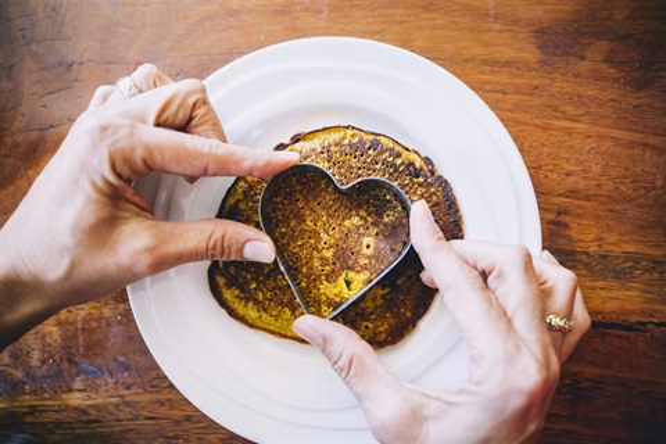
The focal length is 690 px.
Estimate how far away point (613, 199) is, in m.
0.37
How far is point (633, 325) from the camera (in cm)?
37.0
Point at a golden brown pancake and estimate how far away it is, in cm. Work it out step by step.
Pixel: (347, 165)
Edges: (231, 315), (433, 168)
Apparent size = sqrt((433 - 231)^2 + (315 - 168)^2) = 250 px
Actual size: about 13.1 cm
Distance = focal length * actual size / apparent size = 690 * 13.1 / 250 = 36.2 cm
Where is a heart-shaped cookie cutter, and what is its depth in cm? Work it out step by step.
Pixel: (343, 189)
Edges: (275, 175), (385, 275)
Apparent size = sqrt((385 - 275)^2 + (275 - 175)^2) = 149 px
Actual size: about 7.5 cm
Distance = focal length * actual size / apparent size = 690 * 7.5 / 149 = 34.7 cm
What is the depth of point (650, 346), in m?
0.37
